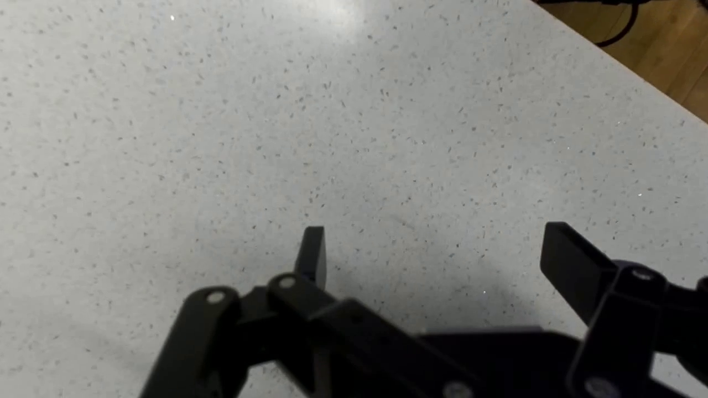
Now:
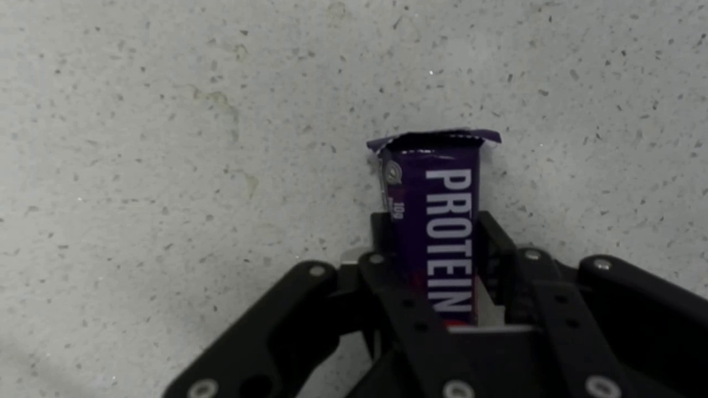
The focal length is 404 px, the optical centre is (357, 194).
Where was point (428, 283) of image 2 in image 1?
out of view
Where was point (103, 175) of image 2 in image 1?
out of view
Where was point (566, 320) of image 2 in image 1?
on the gripper
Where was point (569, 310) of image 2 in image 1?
on the gripper
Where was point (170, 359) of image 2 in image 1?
out of view
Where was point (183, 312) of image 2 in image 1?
out of view
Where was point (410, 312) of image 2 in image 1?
on the gripper
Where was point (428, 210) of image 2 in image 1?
out of view
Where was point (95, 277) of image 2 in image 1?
out of view
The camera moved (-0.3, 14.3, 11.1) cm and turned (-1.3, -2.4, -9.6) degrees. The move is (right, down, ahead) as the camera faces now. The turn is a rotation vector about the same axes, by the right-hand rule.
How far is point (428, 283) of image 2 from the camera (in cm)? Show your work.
In image 1: out of view, so can't triangulate
Depth ≈ 15.6 cm
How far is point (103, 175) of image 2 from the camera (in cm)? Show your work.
In image 1: out of view, so can't triangulate
Depth ≈ 17.2 cm
